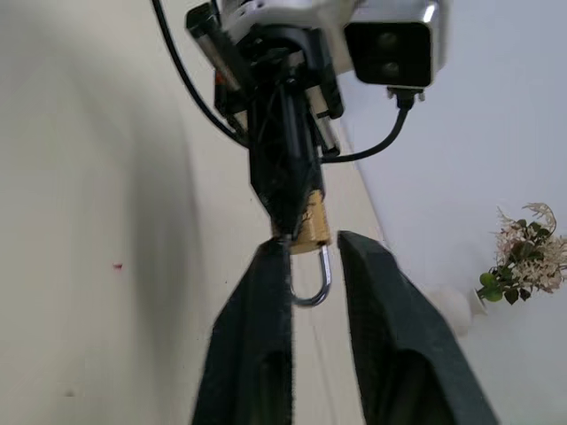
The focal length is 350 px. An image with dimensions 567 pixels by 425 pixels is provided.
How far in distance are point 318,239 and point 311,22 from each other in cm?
10.1

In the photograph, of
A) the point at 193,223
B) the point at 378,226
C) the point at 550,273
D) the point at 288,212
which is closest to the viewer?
the point at 288,212

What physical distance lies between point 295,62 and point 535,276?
1.863 feet

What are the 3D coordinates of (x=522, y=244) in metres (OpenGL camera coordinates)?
(0.388, -0.052, -0.554)

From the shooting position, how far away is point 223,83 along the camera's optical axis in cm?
15.9

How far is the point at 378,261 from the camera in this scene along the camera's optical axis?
0.077 metres

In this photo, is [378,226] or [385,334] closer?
[385,334]

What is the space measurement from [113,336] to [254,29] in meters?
0.179

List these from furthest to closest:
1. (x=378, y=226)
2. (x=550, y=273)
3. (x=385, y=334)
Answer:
1. (x=378, y=226)
2. (x=550, y=273)
3. (x=385, y=334)

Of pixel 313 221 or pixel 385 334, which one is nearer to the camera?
pixel 385 334

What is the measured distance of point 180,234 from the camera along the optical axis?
276 mm

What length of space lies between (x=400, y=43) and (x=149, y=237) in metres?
0.199

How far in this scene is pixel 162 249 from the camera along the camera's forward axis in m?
0.255

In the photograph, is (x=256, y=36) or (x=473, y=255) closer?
(x=256, y=36)

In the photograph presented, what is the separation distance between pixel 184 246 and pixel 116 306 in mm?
79

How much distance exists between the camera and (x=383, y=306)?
0.066 metres

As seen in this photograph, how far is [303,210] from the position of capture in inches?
5.32

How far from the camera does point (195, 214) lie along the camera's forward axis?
301 millimetres

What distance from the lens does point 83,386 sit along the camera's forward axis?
6.76 inches

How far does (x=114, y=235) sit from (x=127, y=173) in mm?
54

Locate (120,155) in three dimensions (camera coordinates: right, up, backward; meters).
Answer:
(-0.119, 0.043, -0.260)

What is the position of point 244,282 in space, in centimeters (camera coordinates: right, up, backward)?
(-0.8, -1.6, -7.8)

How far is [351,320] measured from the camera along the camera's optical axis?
3.34 inches
